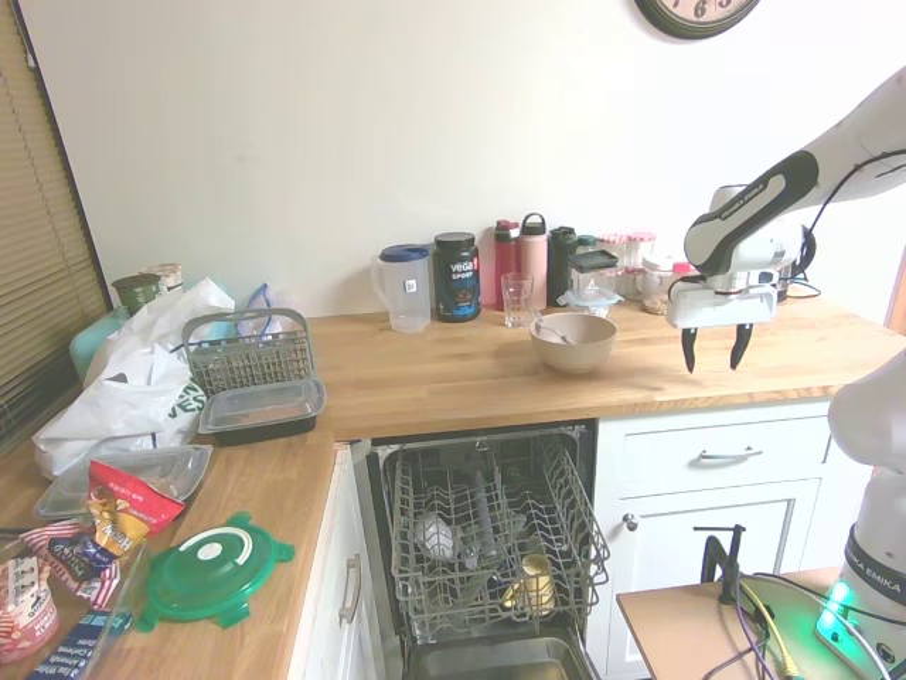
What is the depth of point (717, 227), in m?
0.855
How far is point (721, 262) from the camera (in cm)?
86.6
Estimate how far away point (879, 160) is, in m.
0.663
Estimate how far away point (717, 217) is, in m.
0.854
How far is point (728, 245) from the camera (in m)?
0.843
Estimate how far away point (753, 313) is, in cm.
104.3
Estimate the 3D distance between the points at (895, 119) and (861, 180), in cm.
8.2
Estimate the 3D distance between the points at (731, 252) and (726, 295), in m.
0.179
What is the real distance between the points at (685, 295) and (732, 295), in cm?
8.1
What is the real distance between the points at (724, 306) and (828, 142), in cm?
37.8
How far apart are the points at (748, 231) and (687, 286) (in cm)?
22.8
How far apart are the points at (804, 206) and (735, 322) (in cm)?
33.7
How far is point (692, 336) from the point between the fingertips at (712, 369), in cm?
9.4
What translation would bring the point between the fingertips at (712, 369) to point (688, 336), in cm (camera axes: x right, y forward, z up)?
-6.4, -4.2, 6.3
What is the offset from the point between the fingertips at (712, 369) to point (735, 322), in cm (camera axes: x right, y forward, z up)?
1.8, -5.2, 8.9
